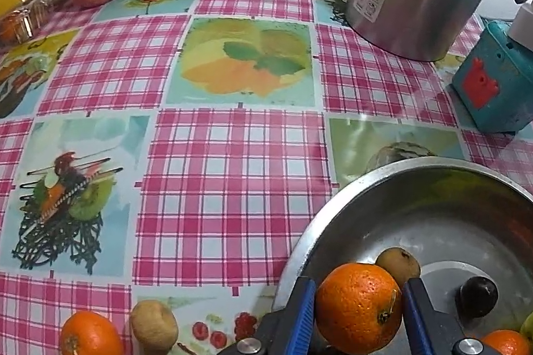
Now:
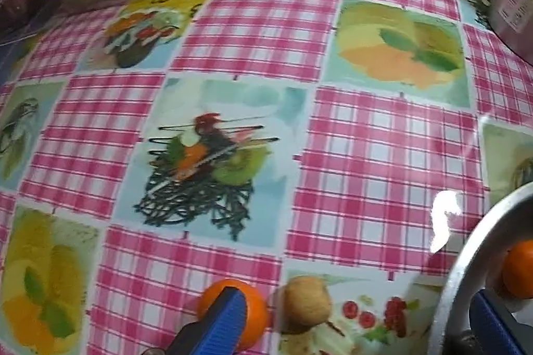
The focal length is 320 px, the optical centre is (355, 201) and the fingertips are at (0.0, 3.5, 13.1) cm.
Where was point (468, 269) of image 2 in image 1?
[306, 270]
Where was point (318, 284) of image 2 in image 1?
[157, 307]
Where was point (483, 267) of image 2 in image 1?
[333, 266]
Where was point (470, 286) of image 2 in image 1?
[313, 289]
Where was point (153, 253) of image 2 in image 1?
[30, 295]
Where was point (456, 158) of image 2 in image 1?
[299, 159]
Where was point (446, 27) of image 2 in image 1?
[296, 30]
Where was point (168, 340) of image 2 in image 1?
out of view
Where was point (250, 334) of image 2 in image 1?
out of view
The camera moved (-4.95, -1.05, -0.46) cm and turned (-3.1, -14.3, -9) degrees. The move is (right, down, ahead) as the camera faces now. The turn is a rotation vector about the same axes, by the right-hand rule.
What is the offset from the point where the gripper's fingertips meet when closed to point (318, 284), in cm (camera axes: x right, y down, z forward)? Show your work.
In image 1: (157, 307)
Lens distortion: too large to triangulate
Depth ≈ 15.4 cm
Right of the camera = (x - centre x) × depth / focal length = (318 - 355) × 15.4 / 320 = -1.8 cm
Down from the camera = (y - centre y) × depth / focal length = (284 - 201) × 15.4 / 320 = 4.0 cm
From the fingertips = (right, down, depth) - fingertips = (-1.8, 4.0, 15.4) - (0.0, 3.5, 13.1) = (-1.8, 0.5, 2.3) cm
If I closed now, would that point be between the fingertips? no
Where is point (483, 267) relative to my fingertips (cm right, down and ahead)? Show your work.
In image 1: (333, 266)
Lens distortion: too large to triangulate
Depth ≈ 17.6 cm
Right of the camera ≈ 7.6 cm
Down from the camera ≈ 3.9 cm
From the fingertips = (right, down, depth) - fingertips = (7.6, 3.9, 17.6) - (0.0, 3.5, 13.1) = (7.6, 0.4, 4.5) cm
If I closed now, would that point be between the fingertips? no
